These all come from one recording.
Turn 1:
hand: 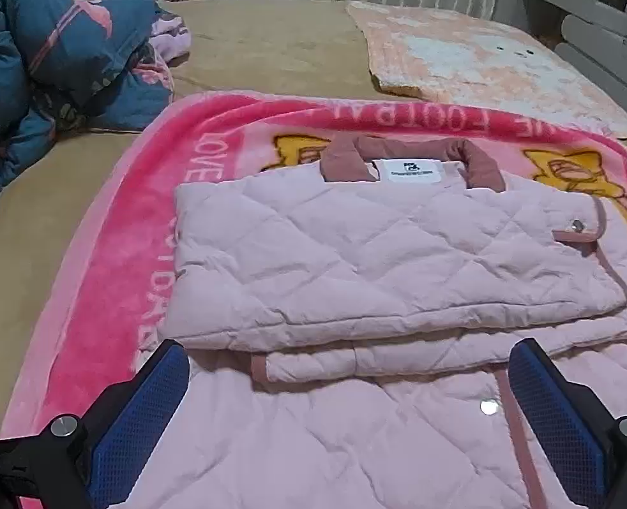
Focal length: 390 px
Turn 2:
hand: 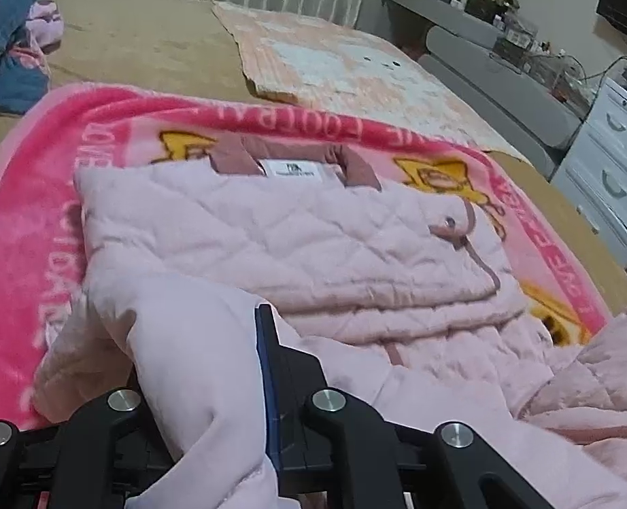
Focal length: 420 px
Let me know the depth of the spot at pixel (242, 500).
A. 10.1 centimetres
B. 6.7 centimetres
B. 6.7 centimetres

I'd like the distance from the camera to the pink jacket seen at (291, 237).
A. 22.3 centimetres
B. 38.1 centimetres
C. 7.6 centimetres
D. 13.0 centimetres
B. 38.1 centimetres

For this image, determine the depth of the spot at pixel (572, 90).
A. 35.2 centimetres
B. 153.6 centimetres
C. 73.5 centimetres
B. 153.6 centimetres

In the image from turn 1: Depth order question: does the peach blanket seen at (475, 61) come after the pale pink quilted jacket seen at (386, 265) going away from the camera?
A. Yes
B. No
A. Yes

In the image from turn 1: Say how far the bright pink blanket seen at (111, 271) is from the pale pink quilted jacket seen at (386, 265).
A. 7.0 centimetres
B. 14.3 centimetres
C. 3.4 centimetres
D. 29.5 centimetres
D. 29.5 centimetres

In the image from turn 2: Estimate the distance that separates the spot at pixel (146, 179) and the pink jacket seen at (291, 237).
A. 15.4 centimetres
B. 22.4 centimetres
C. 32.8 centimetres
A. 15.4 centimetres

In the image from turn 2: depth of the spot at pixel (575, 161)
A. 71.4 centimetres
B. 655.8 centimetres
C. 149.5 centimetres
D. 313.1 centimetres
C. 149.5 centimetres

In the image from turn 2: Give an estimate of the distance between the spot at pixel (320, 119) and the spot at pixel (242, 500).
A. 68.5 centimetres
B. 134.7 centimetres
A. 68.5 centimetres

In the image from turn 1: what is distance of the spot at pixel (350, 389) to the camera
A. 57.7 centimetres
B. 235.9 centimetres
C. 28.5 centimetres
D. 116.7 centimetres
C. 28.5 centimetres

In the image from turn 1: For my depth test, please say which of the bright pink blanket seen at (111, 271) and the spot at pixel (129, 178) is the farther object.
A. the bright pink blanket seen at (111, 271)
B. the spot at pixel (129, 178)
B. the spot at pixel (129, 178)

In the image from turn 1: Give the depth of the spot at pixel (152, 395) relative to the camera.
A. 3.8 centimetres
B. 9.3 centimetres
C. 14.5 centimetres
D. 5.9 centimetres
B. 9.3 centimetres

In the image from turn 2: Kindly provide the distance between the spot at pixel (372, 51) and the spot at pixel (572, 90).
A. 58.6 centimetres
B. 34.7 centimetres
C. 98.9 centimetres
C. 98.9 centimetres

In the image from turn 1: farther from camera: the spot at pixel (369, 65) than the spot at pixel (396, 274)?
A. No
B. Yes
B. Yes

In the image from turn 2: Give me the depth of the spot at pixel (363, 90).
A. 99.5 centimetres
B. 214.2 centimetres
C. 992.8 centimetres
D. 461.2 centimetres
A. 99.5 centimetres

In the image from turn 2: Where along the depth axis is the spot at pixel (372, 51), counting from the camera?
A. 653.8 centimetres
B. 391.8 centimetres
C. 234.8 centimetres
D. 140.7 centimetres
D. 140.7 centimetres

